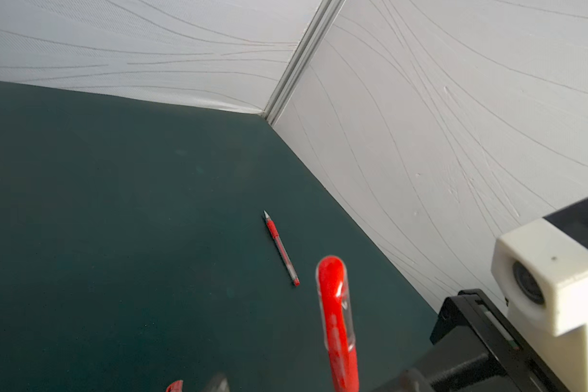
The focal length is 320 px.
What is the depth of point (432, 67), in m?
0.631
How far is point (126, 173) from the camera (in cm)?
42.5
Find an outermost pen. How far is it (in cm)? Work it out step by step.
Position in the image: (269, 222)
Edge pixels: (264, 211), (298, 285)
Span in pixels = √((298 - 264)² + (285 - 211)²) = 81 px
Real span ≈ 13.2 cm
Depth = focal length × real span / span in pixels = 320 × 13.2 / 81 = 52.1 cm
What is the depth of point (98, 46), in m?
0.467
